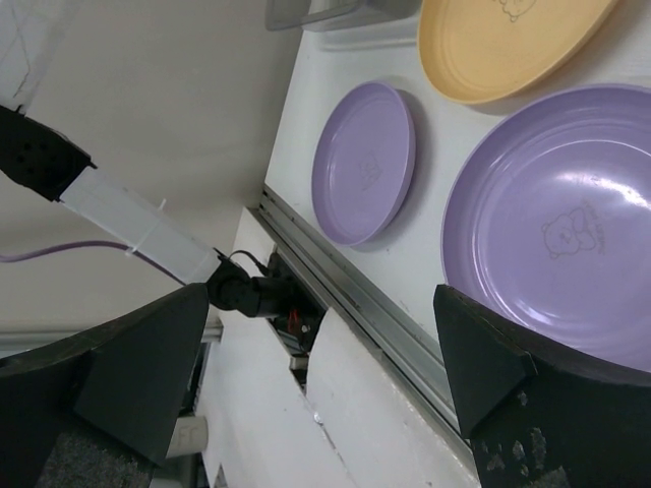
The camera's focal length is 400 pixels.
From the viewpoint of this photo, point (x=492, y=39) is 0.352 m away.
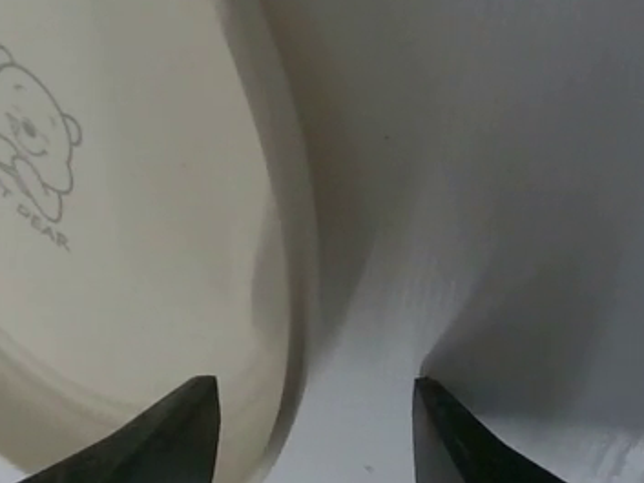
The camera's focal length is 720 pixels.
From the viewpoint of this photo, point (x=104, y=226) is 0.170 m away.
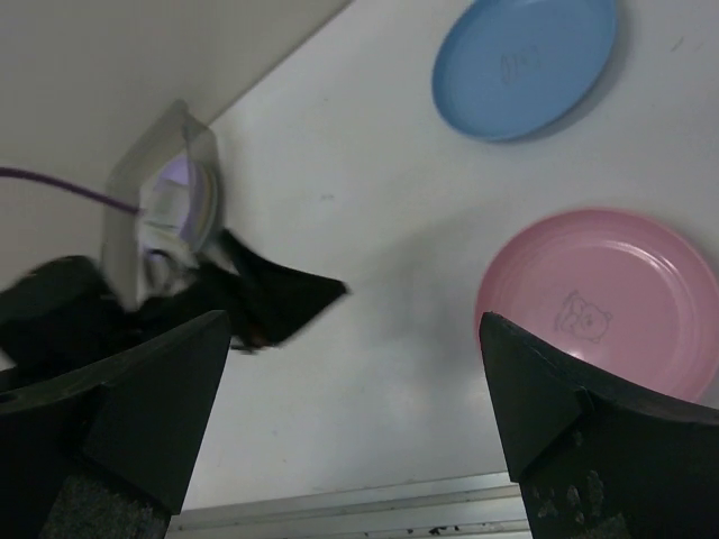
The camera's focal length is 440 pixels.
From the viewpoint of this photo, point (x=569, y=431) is 0.084 m away.
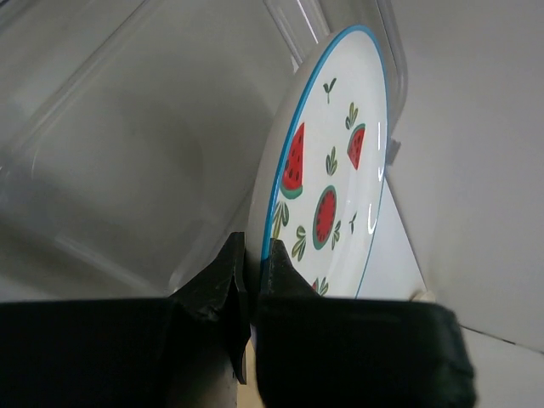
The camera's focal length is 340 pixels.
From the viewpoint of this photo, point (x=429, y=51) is 0.387 m away.
